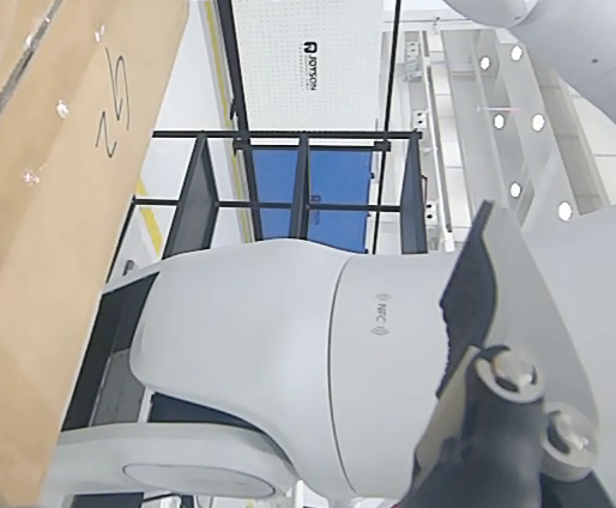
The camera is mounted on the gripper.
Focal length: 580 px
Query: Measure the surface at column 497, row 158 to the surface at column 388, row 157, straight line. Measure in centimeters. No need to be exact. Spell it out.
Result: one hundred fifty-one centimetres
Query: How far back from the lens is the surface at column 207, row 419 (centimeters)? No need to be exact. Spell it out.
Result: fifty-three centimetres
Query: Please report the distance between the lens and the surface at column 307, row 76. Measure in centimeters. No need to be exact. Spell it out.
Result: three hundred fifty-four centimetres
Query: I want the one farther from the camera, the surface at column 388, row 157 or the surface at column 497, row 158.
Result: the surface at column 497, row 158
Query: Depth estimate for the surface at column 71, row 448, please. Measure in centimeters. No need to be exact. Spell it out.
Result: fifty-eight centimetres
